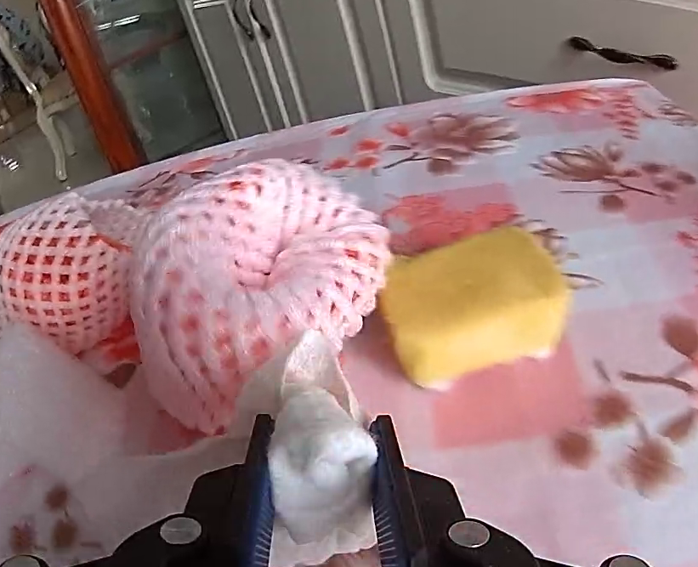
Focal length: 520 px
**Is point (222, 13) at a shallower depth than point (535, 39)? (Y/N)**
N

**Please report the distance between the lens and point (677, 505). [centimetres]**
approx. 13.2 cm

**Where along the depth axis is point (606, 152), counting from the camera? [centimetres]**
approx. 29.9 cm

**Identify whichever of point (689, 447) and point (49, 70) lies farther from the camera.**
point (49, 70)

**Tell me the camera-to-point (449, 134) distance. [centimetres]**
approx. 35.6 cm

